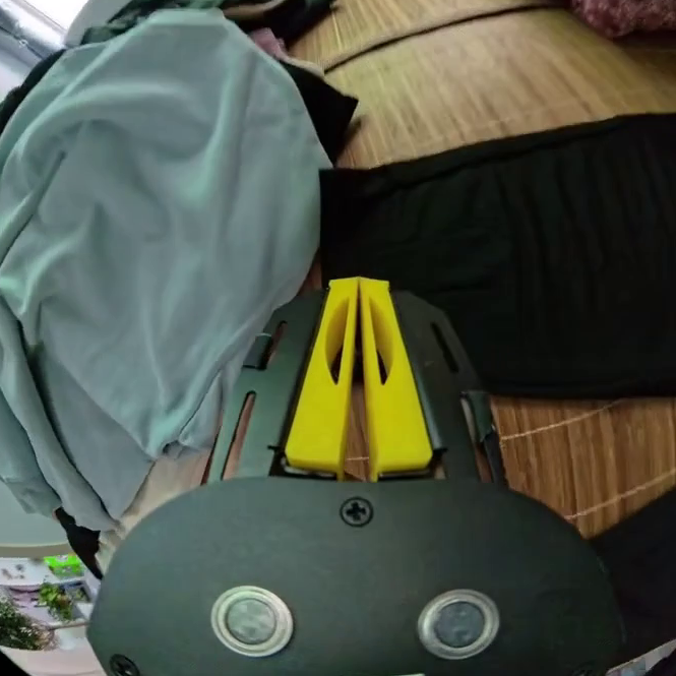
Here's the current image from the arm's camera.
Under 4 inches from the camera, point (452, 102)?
no
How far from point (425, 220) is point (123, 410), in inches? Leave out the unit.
13
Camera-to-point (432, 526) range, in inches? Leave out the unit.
2
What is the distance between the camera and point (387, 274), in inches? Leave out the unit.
8
